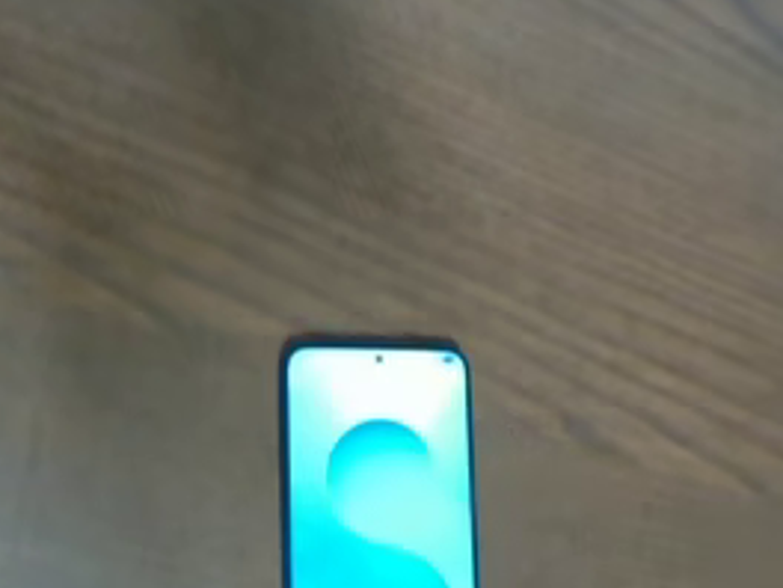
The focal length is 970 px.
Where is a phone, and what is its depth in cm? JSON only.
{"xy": [375, 390], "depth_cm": 36.5}
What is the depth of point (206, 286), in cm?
35.7
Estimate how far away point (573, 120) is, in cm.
42.1
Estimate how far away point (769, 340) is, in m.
0.439
